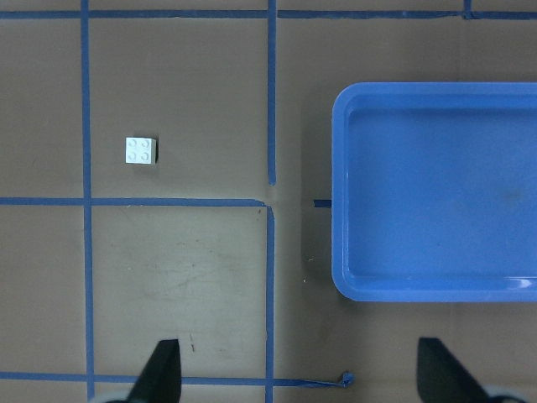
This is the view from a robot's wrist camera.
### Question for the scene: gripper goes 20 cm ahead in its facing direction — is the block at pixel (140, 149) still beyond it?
yes

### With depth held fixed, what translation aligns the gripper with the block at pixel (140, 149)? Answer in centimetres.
18.0 cm to the left / 8.8 cm up

